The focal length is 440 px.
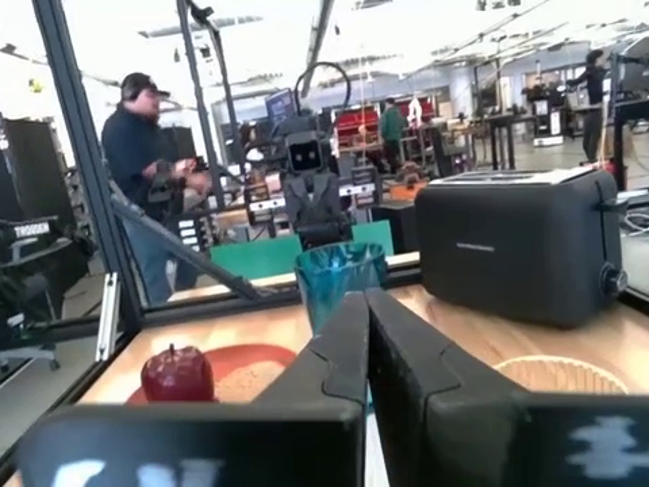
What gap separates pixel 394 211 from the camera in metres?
3.152

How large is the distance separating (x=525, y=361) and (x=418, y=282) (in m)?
0.484

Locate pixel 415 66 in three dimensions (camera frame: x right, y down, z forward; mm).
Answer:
(1026, -1993, 4997)

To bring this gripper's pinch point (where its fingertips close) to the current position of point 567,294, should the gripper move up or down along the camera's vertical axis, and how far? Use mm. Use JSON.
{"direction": "down", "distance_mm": 40}

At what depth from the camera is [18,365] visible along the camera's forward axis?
3166 millimetres

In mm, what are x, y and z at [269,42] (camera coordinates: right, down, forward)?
(-586, -2135, 4660)

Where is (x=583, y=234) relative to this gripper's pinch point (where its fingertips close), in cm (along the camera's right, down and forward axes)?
(28.8, -2.9, 40.1)

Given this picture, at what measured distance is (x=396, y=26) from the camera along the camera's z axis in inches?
191.94

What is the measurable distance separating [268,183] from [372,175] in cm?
14.5

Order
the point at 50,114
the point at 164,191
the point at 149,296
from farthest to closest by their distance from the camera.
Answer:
the point at 50,114
the point at 164,191
the point at 149,296

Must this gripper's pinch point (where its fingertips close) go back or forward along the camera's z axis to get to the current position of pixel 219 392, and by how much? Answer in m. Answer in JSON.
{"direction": "forward", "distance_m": 0.379}

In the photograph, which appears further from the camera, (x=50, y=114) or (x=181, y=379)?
(x=50, y=114)

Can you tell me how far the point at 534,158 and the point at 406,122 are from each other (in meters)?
1.481

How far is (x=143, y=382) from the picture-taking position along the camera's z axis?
0.420 meters

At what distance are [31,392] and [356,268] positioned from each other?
10.457 ft

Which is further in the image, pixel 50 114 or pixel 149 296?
pixel 50 114

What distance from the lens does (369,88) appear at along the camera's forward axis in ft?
16.470

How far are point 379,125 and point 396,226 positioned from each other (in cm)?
223.5

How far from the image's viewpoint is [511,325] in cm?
57.3

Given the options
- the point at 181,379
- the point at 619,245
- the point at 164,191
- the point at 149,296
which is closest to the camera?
the point at 181,379

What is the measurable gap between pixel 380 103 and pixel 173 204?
10.862 ft

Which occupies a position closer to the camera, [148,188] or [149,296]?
[149,296]

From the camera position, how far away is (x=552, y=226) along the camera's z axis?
50.5 centimetres

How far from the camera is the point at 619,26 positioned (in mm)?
4619

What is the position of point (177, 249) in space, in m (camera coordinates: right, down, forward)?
(-0.255, 0.010, 0.759)

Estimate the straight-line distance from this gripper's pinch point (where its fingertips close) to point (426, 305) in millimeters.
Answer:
603

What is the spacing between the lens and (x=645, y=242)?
133.12 inches
